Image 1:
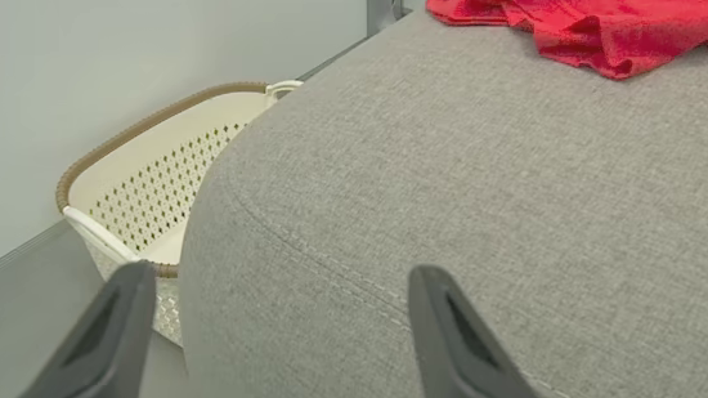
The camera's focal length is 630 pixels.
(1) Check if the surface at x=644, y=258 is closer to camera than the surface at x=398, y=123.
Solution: Yes.
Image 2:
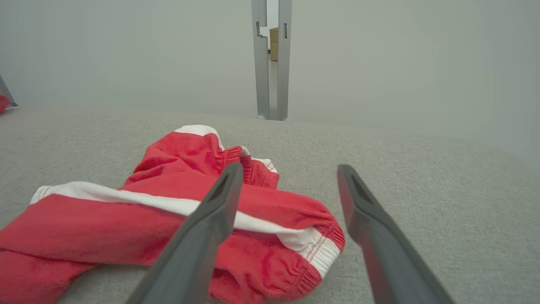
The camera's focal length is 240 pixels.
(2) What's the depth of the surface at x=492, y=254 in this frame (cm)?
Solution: Approx. 19.9 cm.
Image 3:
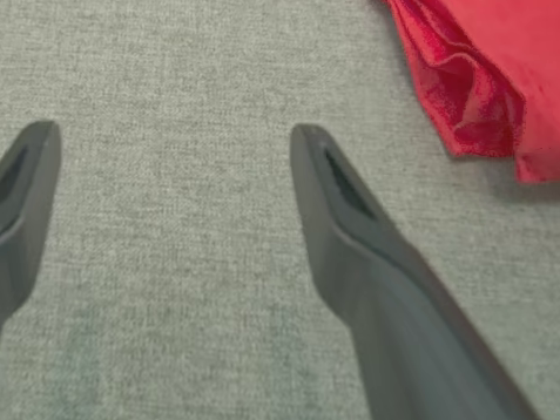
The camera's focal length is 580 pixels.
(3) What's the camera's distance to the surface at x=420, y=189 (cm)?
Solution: Approx. 17.4 cm.
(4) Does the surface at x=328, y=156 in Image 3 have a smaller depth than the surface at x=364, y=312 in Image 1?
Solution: Yes.
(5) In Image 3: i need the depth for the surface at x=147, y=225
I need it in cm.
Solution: Approx. 15.3 cm.
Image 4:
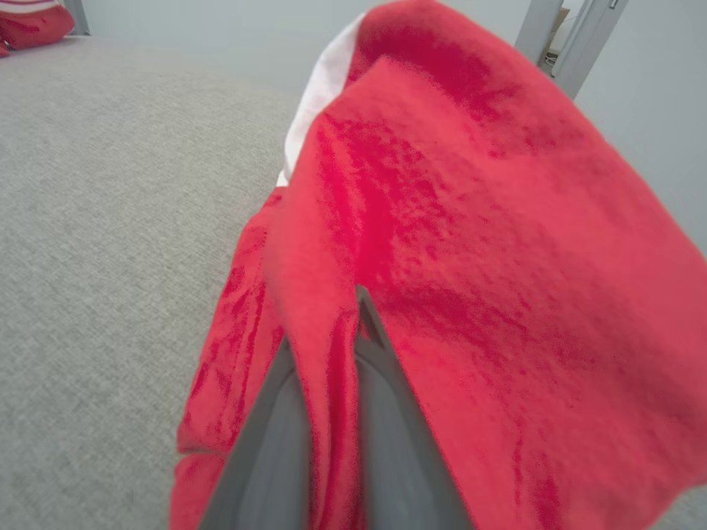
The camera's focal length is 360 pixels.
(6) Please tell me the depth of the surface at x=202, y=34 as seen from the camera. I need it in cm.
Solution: Approx. 68.1 cm.
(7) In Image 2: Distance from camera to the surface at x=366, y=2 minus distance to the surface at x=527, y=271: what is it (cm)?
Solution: Approx. 35.9 cm.
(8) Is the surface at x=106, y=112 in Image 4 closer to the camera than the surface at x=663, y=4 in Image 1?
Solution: Yes.
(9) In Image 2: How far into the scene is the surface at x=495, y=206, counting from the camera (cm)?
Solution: Approx. 24.8 cm.
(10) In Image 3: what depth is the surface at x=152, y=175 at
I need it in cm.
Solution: Approx. 15.9 cm.
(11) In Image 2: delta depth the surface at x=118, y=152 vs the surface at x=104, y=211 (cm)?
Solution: Approx. 15.0 cm.
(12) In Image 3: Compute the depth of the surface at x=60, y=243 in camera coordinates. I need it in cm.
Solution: Approx. 14.6 cm.
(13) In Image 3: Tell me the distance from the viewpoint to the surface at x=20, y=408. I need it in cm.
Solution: Approx. 13.0 cm.
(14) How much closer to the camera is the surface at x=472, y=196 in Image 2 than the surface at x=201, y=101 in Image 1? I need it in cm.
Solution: 48.9 cm.
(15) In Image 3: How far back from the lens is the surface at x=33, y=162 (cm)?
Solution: Approx. 8.7 cm.
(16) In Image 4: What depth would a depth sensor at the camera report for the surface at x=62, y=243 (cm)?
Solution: Approx. 16.2 cm.
